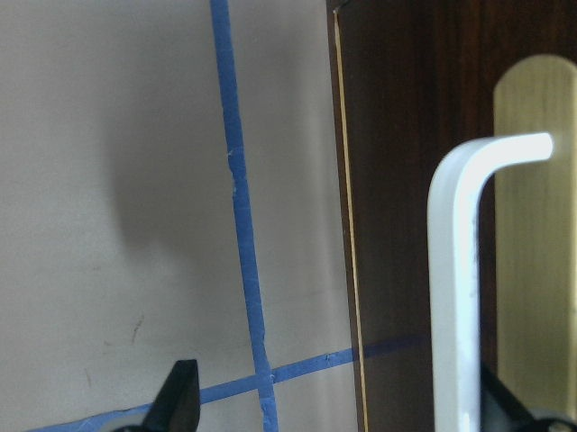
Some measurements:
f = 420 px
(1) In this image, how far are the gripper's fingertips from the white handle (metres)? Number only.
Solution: 0.090
